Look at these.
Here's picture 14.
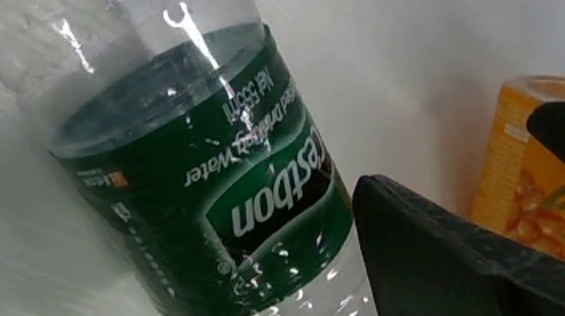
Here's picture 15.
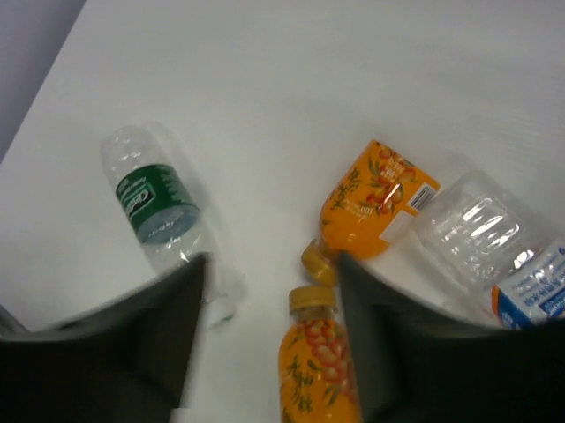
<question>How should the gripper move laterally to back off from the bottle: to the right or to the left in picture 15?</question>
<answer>left</answer>
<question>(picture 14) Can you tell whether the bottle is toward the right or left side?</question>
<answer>left</answer>
